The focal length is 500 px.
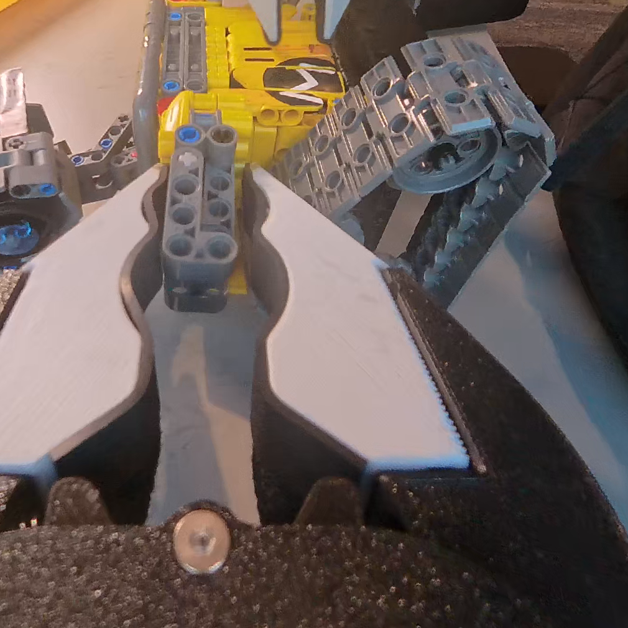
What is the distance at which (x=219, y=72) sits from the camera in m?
0.161

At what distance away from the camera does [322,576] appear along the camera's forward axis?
0.056 metres

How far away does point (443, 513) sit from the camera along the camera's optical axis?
6.8cm

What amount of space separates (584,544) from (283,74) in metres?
0.151

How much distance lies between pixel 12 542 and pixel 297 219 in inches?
3.09

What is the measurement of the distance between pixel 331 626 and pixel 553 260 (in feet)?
0.860

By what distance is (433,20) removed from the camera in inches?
15.23

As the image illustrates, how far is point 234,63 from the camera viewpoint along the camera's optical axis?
0.164m

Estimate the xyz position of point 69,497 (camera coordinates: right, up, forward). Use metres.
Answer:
(-0.030, -0.021, 0.059)

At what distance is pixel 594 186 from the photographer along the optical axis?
26.4 centimetres

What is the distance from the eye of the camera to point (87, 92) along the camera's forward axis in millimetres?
287

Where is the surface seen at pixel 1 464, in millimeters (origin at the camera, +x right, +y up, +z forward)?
(-40, -19, 61)

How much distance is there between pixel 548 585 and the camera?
6.5 cm

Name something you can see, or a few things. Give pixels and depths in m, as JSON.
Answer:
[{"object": "grey holed beam", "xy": [198, 208], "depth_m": 0.103}, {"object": "grey motor-like block", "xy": [7, 189], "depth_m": 0.138}]
